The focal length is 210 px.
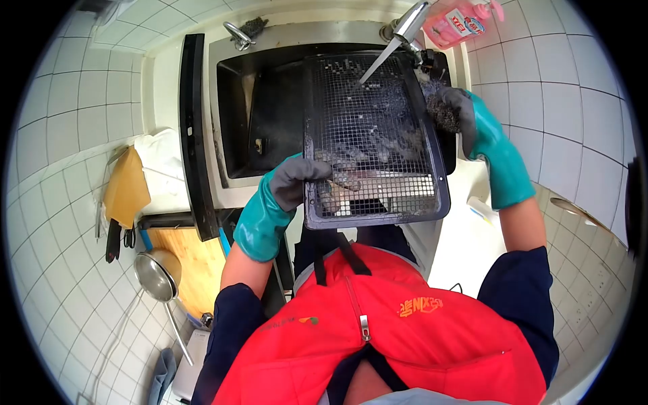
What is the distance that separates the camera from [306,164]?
0.35m

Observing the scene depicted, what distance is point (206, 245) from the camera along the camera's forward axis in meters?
0.55

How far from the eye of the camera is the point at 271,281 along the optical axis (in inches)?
43.21

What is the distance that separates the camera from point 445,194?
33.1 centimetres

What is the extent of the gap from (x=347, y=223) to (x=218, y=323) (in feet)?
0.89

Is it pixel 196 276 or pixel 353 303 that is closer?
pixel 353 303

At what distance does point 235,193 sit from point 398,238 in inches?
22.31

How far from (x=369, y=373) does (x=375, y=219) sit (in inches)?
9.45

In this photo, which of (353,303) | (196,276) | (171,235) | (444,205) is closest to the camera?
(353,303)

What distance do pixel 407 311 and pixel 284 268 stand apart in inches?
40.89

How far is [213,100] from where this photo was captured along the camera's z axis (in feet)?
1.44

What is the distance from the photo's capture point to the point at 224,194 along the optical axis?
0.55 m

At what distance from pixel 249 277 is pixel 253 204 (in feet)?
0.48

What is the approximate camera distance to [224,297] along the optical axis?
319 millimetres

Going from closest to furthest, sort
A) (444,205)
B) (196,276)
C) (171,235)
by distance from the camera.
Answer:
(444,205), (171,235), (196,276)

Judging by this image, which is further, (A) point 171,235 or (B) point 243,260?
(A) point 171,235

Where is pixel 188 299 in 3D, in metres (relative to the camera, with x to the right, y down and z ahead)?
(-0.552, 0.365, 0.654)

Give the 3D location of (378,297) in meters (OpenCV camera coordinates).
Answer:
(0.071, 0.116, 0.251)

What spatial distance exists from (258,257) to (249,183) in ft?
0.79

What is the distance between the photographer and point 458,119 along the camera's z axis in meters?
0.29

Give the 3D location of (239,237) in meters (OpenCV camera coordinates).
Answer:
(-0.162, 0.053, 0.372)

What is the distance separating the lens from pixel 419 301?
220 millimetres

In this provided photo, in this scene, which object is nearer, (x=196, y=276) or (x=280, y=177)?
(x=280, y=177)
